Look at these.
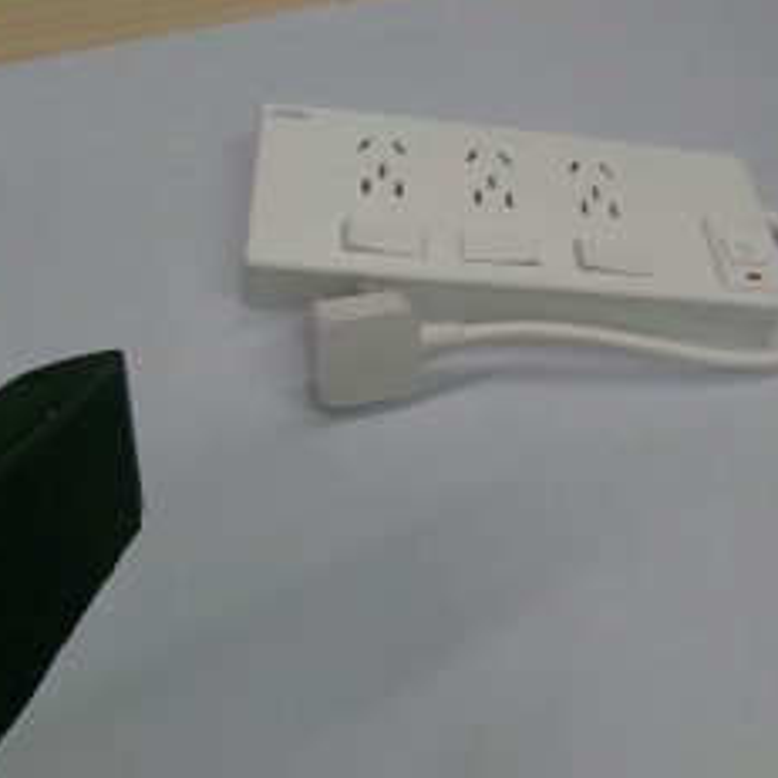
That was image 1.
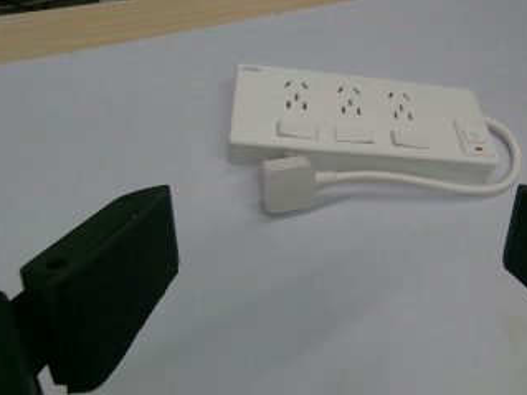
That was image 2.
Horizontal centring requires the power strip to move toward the left.
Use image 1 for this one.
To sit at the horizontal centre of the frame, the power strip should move left.
